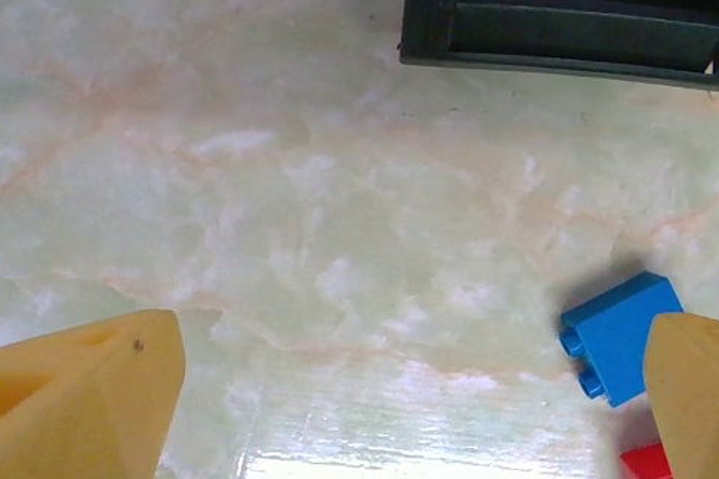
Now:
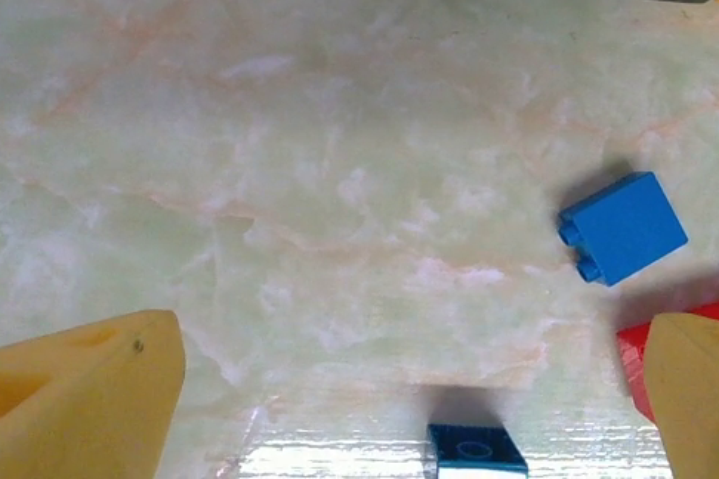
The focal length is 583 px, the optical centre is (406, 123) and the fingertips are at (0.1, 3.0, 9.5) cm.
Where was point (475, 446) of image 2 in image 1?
out of view
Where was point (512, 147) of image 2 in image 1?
[512, 239]
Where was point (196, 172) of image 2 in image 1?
[160, 257]
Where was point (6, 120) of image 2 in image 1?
out of view
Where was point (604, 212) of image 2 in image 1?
[610, 322]
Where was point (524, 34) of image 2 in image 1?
[530, 114]
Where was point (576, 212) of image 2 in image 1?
[579, 320]
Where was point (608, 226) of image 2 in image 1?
[614, 339]
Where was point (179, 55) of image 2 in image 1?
[148, 126]
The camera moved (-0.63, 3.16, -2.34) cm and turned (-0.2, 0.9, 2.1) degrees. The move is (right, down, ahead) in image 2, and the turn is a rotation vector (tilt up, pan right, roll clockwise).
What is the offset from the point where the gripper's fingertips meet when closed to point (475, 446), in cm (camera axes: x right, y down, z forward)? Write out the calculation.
In image 1: out of view, so can't triangulate
Depth by eye ≈ 21.5 cm
Right of the camera = (x − centre x) × depth / focal length = (475 − 406) × 21.5 / 583 = 2.5 cm
Down from the camera = (y − centre y) × depth / focal length = (446 − 123) × 21.5 / 583 = 11.9 cm
From the fingertips = (right, down, depth) − fingertips = (2.5, 11.9, 21.5) − (0.1, 3.0, 9.5) = (2.4, 8.9, 12.0) cm
Between the fingers? no
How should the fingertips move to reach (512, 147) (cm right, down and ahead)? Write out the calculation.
In image 1: (512, 239)
Lens distortion: small
Without the rotation = (512, 239) rotated by (0.2, -0.9, -2.1) degrees = (507, 233)
Disparity in y = 233 − 147 = 86 px
Pixels from centre = 233 − 123 = 110 px
Depth = (focal length × move down − pixels from centre × move ahead) / disparity = (583 × 3.16 − 110 × (-2.34)) / 86 = (1842.28 − (-257.4)) / 86 = 2099.68 / 86 = 24.4 cm
Right of the camera = (x − centre x) × depth / focal length = (512 − 406) × 24.4 / 583 = 4.4 cm
Down from the camera = (y − centre y) × depth / focal length = (147 − 123) × 24.4 / 583 = 1.0 cm
From the fingertips = (right, down, depth) − fingertips = (4.4, 1.0, 24.4) − (0.1, 3.0, 9.5) = (4.3, -2.0, 14.9) cm
Between the fingers? no
